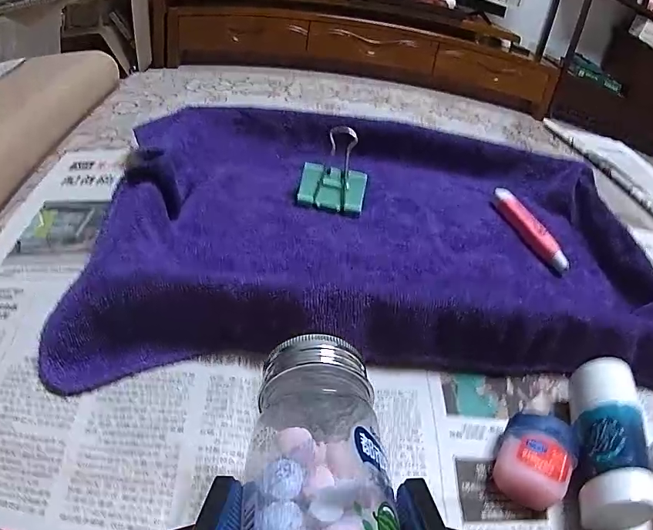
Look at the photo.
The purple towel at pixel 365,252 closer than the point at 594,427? No.
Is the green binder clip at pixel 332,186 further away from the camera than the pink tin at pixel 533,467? Yes.
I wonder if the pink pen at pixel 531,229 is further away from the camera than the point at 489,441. Yes.
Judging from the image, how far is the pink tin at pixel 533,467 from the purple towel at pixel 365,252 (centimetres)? Around 15.2 centimetres.
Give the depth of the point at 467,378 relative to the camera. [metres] Around 0.214 metres.
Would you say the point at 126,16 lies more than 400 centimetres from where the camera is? No.
